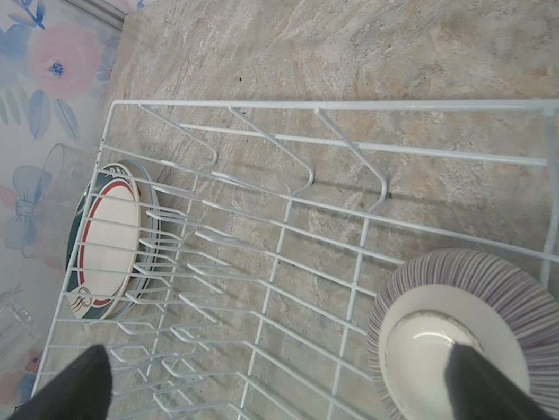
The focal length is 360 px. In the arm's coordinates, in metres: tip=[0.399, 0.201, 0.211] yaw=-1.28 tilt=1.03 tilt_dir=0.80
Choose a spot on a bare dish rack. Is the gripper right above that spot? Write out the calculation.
Bare dish rack: at (294, 208)
Going straight down, the gripper lands at: (418, 338)
Gap right in the picture ≈ -0.135 m
Gap up in the picture ≈ 0.101 m
Picture right, in the arm's axes = (cos(yaw), sin(yaw)) = (cos(-1.28), sin(-1.28)) = (0.287, -0.958)
Picture up, in the arm's axes = (-sin(yaw), cos(yaw)) = (0.958, 0.287)
Move = gap right × picture right + gap up × picture up = -0.135 × (0.287, -0.958) + 0.101 × (0.958, 0.287) = (0.058, 0.158) m
Goal = tip + move = (0.399, 0.201) + (0.058, 0.158) = (0.457, 0.359) m
Length of the move = √(0.058² + 0.158²) = 0.168 m
Lined up (within 0.02 m)? 0.168 ≥ 0.02, so no
